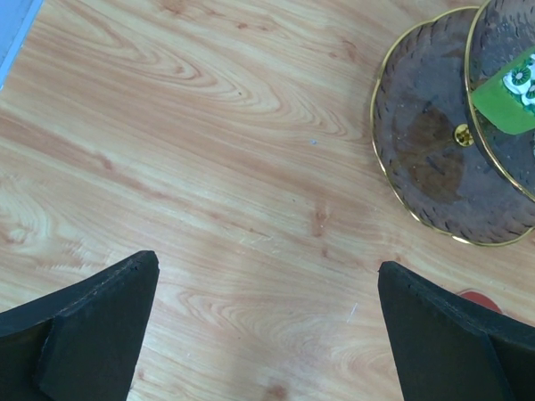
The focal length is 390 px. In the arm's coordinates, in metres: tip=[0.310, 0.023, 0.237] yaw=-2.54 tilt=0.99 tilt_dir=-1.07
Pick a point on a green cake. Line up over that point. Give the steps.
Green cake: pixel (515, 98)
Spot straight below the gripper: (235, 261)
Gap right in the picture ≈ 0.179 m
Gap up in the picture ≈ 0.114 m
Picture right, in the arm's axes = (cos(yaw), sin(yaw)) = (cos(-2.54), sin(-2.54)) = (-0.824, -0.566)
Picture up, in the arm's axes = (-sin(yaw), cos(yaw)) = (0.566, -0.824)
Move = gap right × picture right + gap up × picture up = 0.179 × (-0.824, -0.566) + 0.114 × (0.566, -0.824) = (-0.083, -0.195) m
Goal = tip + move = (0.310, 0.023) + (-0.083, -0.195) = (0.227, -0.172) m
Length of the move = √((-0.083)² + (-0.195)²) = 0.212 m
Lined up to begin with (within 0.02 m)? 0.212 ≥ 0.02, so no
